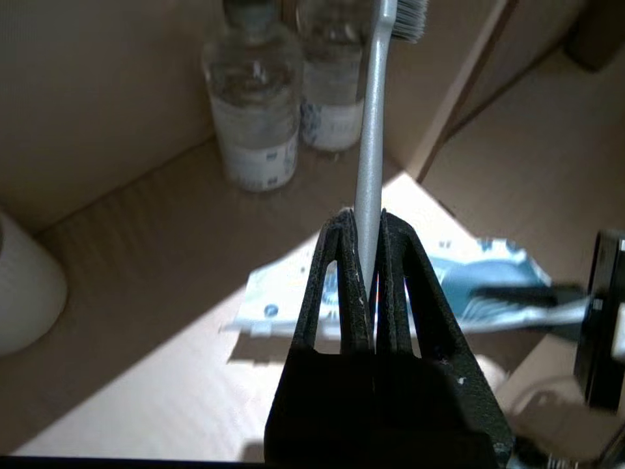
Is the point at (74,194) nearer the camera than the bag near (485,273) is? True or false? false
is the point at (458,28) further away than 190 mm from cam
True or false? true
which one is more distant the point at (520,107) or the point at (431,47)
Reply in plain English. the point at (520,107)
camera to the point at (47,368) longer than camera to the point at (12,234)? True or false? true
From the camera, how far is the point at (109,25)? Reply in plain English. 288 mm from the camera.
